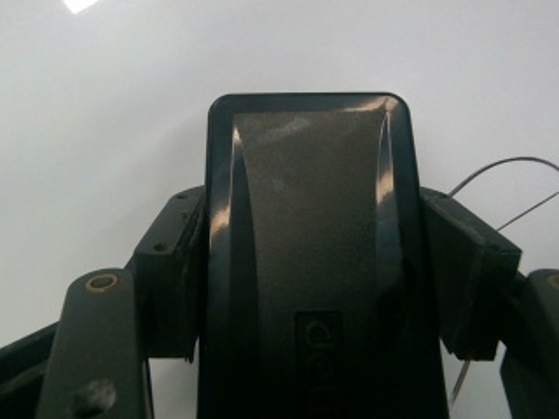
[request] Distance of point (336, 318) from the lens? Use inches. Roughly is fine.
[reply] around 3 inches
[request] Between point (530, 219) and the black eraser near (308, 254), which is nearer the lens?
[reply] the black eraser near (308, 254)
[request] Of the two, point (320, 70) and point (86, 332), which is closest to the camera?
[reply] point (86, 332)
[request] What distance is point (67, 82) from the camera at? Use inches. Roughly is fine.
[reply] around 5 inches
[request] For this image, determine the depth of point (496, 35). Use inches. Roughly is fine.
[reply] around 6 inches
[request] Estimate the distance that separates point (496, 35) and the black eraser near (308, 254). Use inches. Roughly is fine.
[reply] around 5 inches
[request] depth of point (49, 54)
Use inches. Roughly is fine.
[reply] around 5 inches
